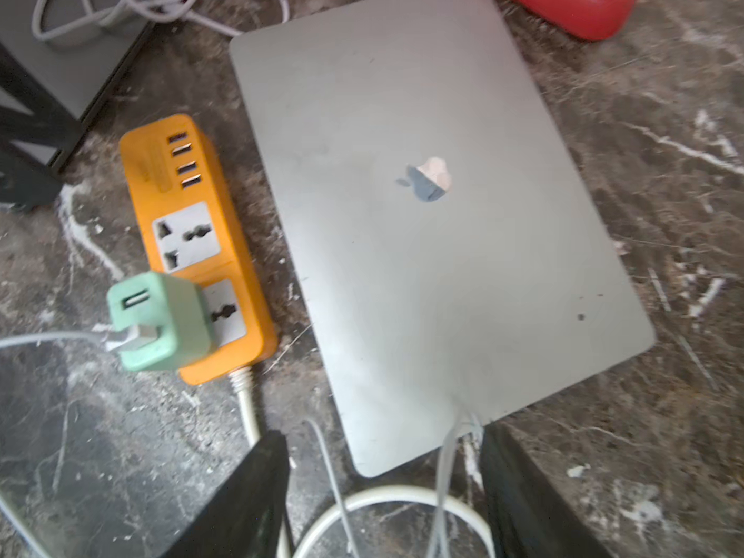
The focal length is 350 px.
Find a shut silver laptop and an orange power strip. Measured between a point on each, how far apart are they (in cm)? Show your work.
Shut silver laptop: pixel (427, 259), depth ~ 23.9 cm
Orange power strip: pixel (187, 193), depth ~ 22.3 cm
Difference in the image plane ~ 15.9 cm
Depth difference = 23.9 - 22.3 = 1.6 cm
Total distance = sqrt(difference in the image plane**2 + depth difference**2) = sqrt(15.9**2 + 1.6**2) = 16.0 cm
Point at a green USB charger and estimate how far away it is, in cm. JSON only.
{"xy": [160, 320], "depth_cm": 16.3}
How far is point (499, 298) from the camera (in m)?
0.236
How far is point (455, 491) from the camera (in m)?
0.222
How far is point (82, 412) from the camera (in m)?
0.220
